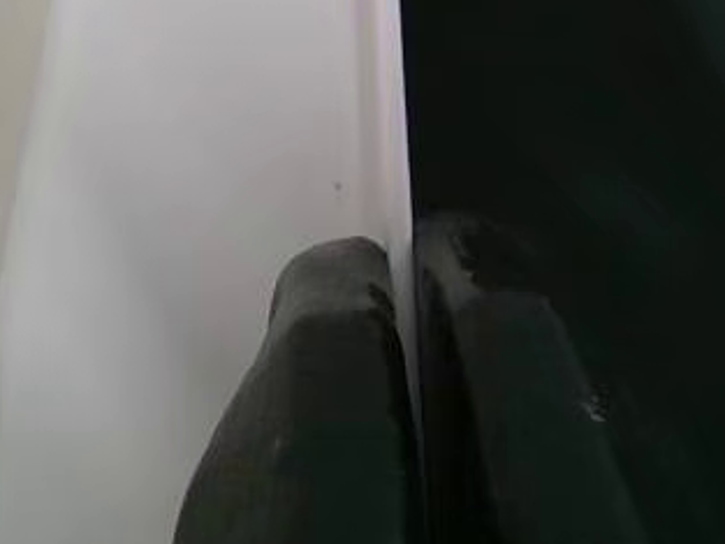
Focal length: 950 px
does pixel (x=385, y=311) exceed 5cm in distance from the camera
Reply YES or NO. YES
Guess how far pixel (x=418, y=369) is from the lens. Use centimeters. Roughly 8cm.
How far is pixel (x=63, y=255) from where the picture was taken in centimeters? 13cm.
